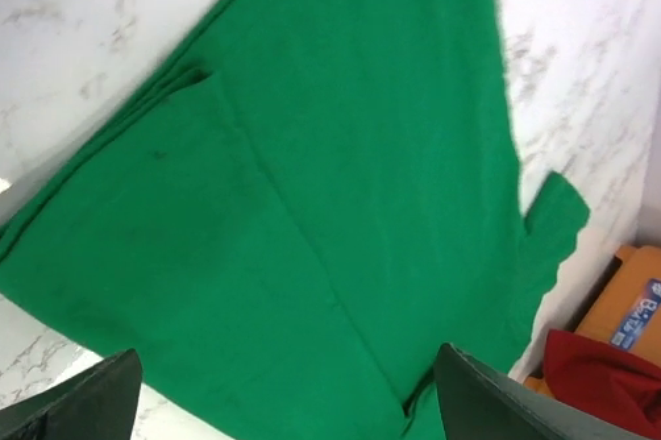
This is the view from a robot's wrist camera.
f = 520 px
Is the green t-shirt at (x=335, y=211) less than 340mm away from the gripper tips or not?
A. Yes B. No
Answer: A
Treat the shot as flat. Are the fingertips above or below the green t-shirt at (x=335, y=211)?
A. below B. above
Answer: A
